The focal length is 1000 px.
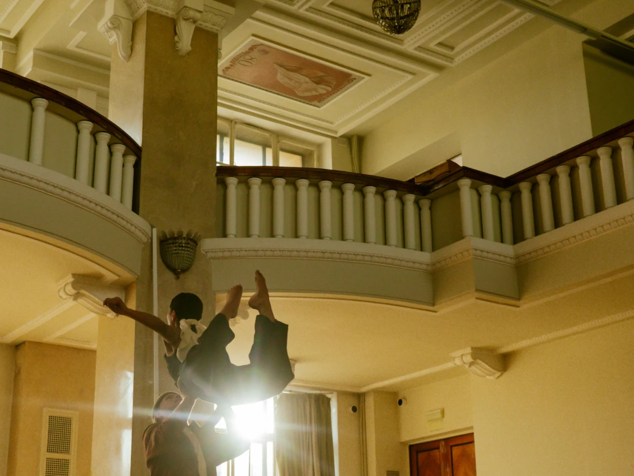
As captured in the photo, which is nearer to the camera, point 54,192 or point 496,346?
point 54,192

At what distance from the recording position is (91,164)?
834 cm

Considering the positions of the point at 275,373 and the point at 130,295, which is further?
the point at 130,295

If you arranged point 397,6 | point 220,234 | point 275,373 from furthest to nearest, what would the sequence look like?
point 397,6 → point 220,234 → point 275,373

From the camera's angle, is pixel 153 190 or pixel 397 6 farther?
pixel 397 6

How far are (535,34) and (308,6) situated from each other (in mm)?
2742

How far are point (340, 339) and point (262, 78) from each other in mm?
3626

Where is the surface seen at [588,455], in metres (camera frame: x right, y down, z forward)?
(2.77, 2.22, 10.26)

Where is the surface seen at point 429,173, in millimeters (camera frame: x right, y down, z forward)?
(1491, -857, 13393)

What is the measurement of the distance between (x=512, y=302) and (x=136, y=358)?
11.8 feet

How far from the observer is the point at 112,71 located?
31.9ft

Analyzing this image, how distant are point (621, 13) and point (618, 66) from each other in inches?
25.3

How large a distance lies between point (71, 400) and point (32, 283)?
2536mm

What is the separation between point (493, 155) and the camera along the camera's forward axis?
12086mm

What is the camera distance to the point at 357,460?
43.1 ft

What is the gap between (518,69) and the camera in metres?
12.0

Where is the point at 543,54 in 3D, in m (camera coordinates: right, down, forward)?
(2.61, -2.11, 11.68)

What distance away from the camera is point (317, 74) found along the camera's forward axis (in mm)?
12482

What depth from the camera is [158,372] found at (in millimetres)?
8062

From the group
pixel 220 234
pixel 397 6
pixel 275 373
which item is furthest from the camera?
pixel 397 6

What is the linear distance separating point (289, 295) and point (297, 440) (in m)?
4.30

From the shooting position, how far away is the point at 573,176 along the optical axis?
30.9ft

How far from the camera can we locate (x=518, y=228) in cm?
978
